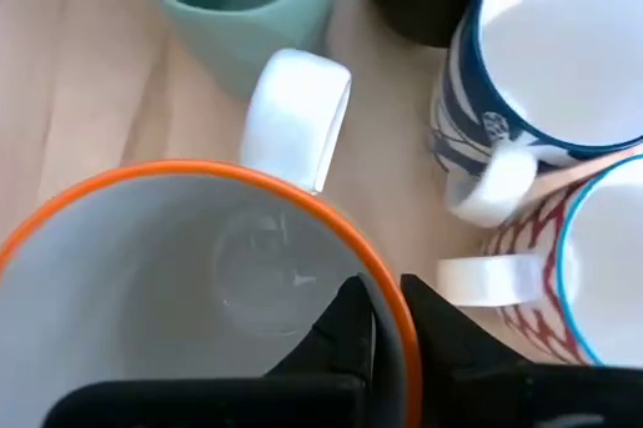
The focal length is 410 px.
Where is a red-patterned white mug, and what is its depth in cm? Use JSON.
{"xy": [601, 270], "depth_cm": 13.9}
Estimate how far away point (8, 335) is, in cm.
8.0
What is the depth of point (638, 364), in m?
0.136
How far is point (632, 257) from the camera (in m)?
0.142
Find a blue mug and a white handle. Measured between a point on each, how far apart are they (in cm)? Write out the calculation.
Blue mug: at (567, 80), depth ≈ 14.9 cm
White handle: at (492, 281), depth ≈ 14.3 cm
Difference in the image plane ≈ 7.9 cm
Depth difference = 14.9 − 14.3 = 0.6 cm
Total distance = √(difference in the image plane² + depth difference²) = √(7.9² + 0.6²) = 7.9 cm
